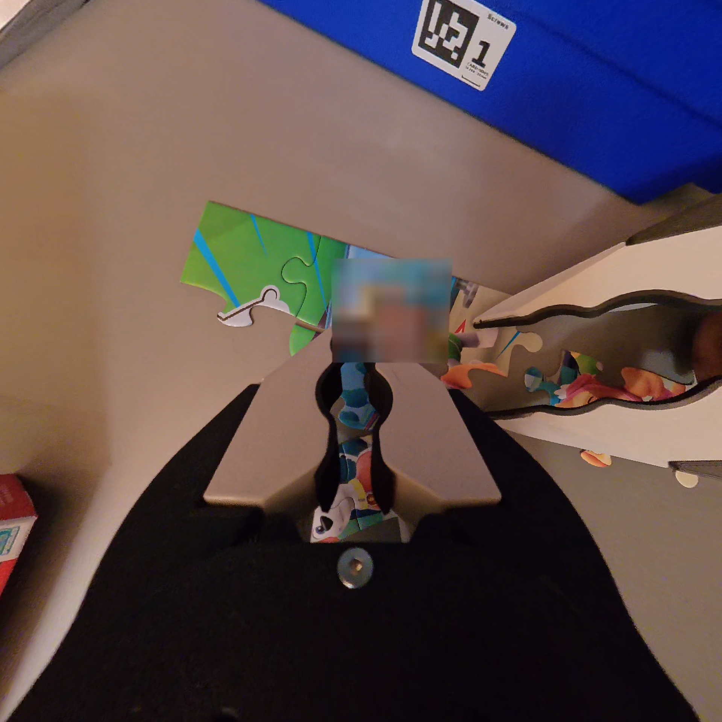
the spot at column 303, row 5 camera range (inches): 5.9
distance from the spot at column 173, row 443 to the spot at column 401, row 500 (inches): 4.9
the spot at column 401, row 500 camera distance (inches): 2.8
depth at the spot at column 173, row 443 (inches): 5.7
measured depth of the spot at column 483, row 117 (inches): 6.5
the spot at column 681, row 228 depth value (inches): 4.1
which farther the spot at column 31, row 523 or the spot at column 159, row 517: spot at column 31, row 523
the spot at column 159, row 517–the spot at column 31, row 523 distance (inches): 4.3
